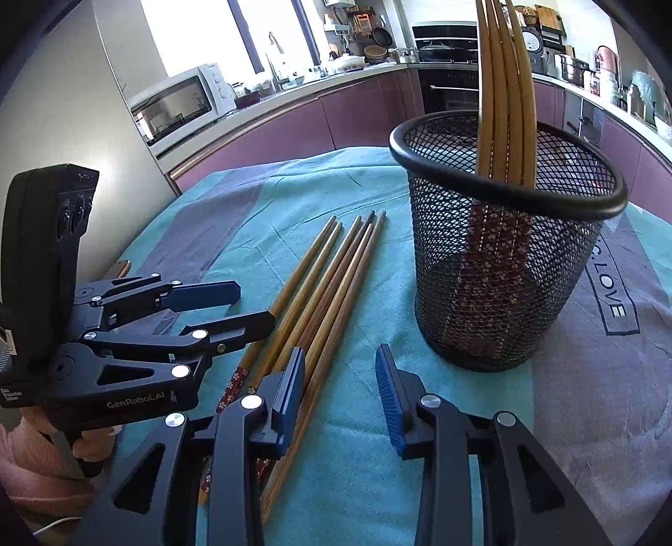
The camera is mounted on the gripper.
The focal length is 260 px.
point column 408, row 152 depth estimate (centimetres):
6.2
which nearer the microwave @ column 181, row 105 vs point column 257, row 368:
point column 257, row 368
line length point column 531, row 355 to the microwave @ column 181, row 105 (centimetres):
100.1
